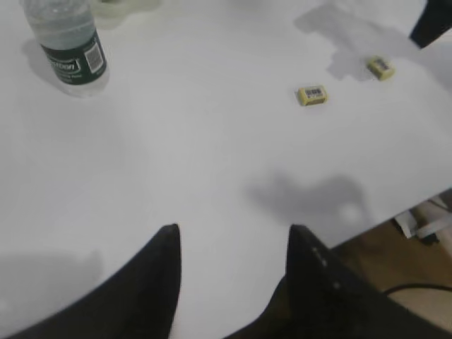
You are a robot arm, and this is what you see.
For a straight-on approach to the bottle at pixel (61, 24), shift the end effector 16.0 cm to the left and 7.1 cm up.
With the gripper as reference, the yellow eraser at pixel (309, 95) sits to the right.
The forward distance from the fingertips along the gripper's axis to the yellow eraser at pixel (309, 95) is 32.6 cm.
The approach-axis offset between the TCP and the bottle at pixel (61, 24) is 25.3 cm.
